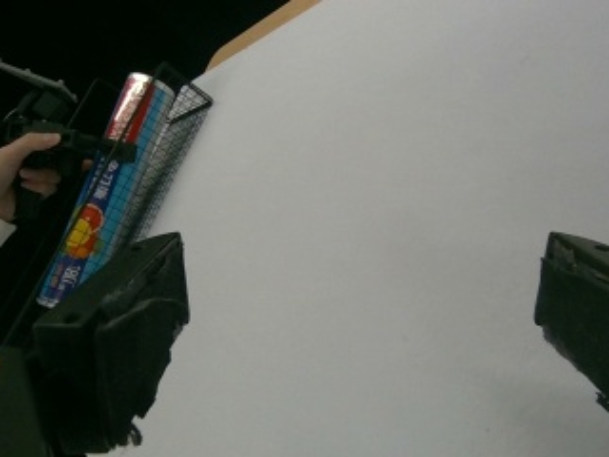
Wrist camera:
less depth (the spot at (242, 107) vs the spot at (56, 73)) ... the spot at (242, 107)
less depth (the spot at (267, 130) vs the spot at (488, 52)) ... the spot at (488, 52)
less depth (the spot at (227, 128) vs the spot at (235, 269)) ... the spot at (235, 269)
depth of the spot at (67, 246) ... 49 cm
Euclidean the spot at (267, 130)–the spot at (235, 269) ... 15 cm
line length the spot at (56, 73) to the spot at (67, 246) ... 78 cm
